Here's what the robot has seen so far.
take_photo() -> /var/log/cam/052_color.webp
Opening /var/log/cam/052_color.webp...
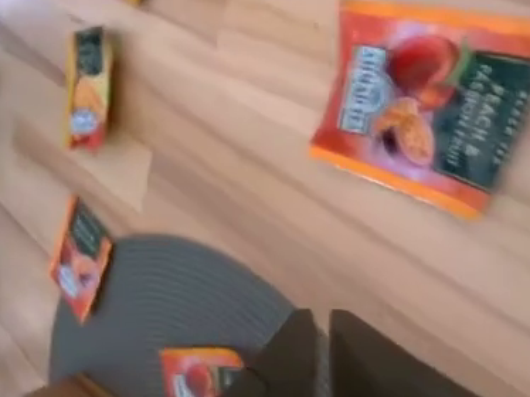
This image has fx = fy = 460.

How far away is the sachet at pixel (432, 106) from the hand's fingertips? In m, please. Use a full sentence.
The sachet at pixel (432, 106) lies roughly 0.101 m from the fingertips.
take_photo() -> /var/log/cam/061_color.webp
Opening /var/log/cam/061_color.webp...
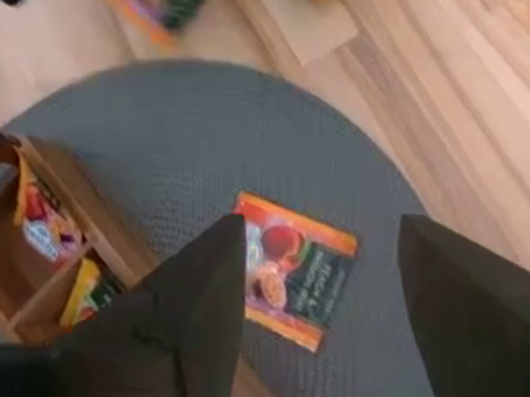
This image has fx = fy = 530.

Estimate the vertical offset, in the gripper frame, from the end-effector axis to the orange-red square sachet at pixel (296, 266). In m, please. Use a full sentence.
Seen from the wrist camera, the orange-red square sachet at pixel (296, 266) sits off the gripper axis vertically, at 0.115 m down.
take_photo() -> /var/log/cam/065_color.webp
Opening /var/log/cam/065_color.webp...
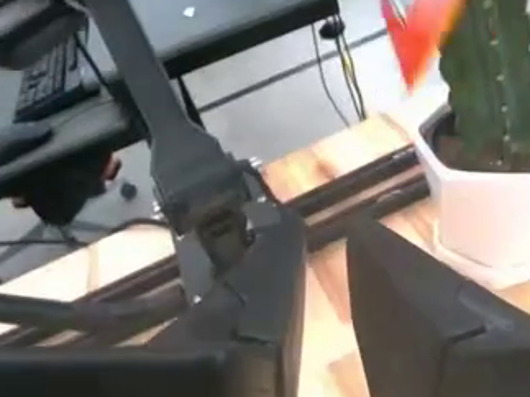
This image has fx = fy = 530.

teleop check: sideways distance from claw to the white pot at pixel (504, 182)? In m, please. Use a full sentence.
The TCP must translate sideways to align with the white pot at pixel (504, 182), by 0.159 m right.
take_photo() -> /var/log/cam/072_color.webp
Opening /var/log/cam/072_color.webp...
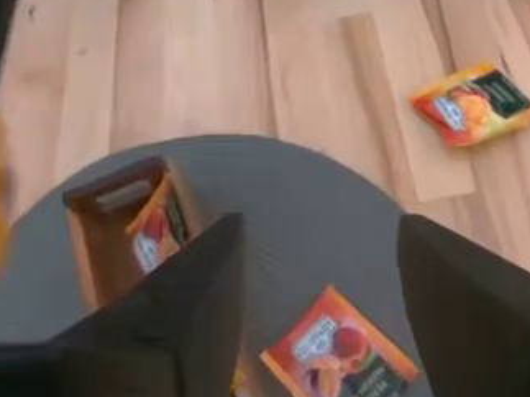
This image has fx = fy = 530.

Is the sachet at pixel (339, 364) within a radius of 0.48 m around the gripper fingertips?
Yes.
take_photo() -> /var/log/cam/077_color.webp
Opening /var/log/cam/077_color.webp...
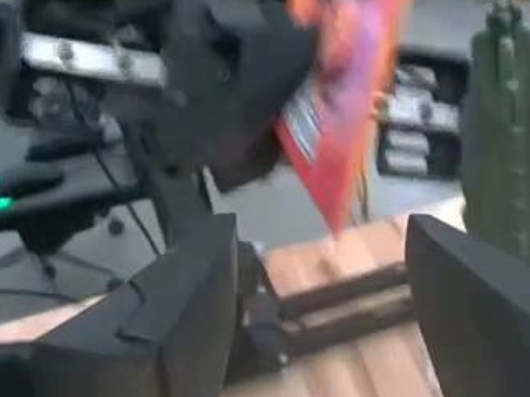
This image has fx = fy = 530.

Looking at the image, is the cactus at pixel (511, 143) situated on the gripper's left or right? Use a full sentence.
Horizontally, the cactus at pixel (511, 143) is offset from the gripper to the right.
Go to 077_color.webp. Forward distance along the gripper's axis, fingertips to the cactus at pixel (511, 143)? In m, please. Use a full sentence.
Only counting the approach direction, the cactus at pixel (511, 143) is forward of the fingertip plane by 0.248 m.
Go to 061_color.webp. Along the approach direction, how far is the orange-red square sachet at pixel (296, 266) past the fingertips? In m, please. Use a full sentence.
In the gripper's forward direction, the gap from the tips to the orange-red square sachet at pixel (296, 266) measures 0.163 m.
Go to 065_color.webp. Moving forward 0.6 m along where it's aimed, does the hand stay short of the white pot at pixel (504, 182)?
No.
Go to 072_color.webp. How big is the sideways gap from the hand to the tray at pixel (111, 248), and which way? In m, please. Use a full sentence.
The lateral shift required before the jaws line up with the tray at pixel (111, 248) is 0.130 m left.
